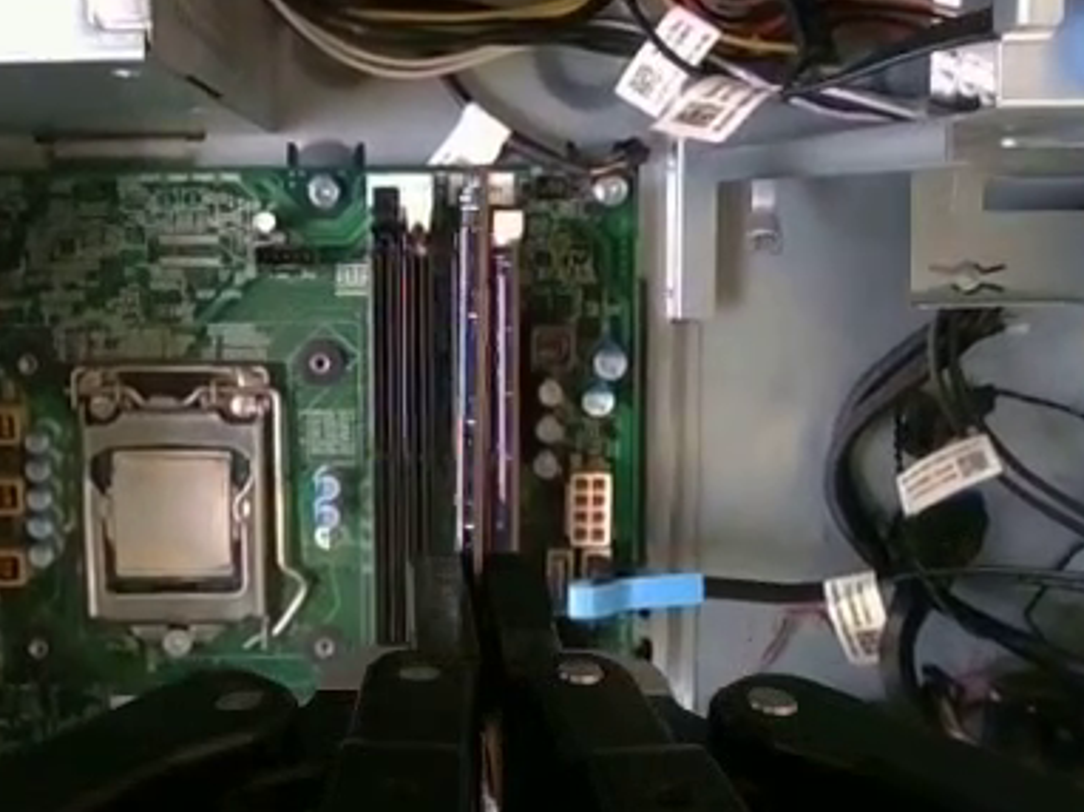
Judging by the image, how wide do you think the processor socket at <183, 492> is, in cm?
The span of the processor socket at <183, 492> from edge to edge is 5.0 cm.

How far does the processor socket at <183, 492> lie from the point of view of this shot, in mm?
The estimated depth of the processor socket at <183, 492> from the camera is 285 mm.

